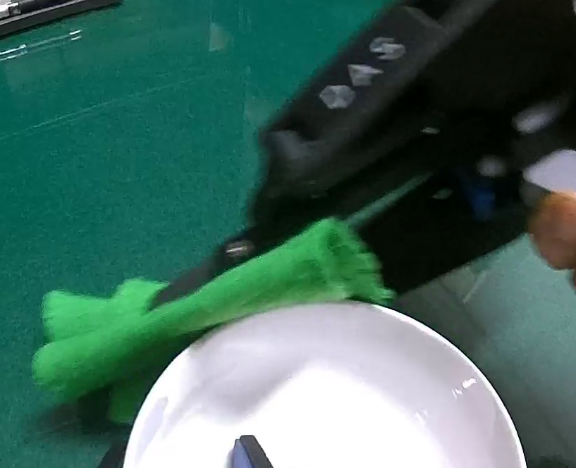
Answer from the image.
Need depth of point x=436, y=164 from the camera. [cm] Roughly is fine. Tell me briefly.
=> The depth of point x=436, y=164 is 14 cm.
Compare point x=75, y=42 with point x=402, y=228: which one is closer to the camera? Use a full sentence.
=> Point x=75, y=42 and point x=402, y=228 differ in depth, and the closer of them is point x=402, y=228.
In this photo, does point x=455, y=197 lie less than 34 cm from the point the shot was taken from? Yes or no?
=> yes
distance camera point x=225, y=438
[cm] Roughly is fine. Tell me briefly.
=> The image puts point x=225, y=438 at a depth of 14 cm.
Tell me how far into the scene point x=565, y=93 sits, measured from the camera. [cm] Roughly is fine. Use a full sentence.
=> Seen from the camera, point x=565, y=93 lies at a depth of 13 cm.
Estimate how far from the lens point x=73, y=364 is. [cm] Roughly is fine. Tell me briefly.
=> In camera coordinates, point x=73, y=364 has a depth of 14 cm.
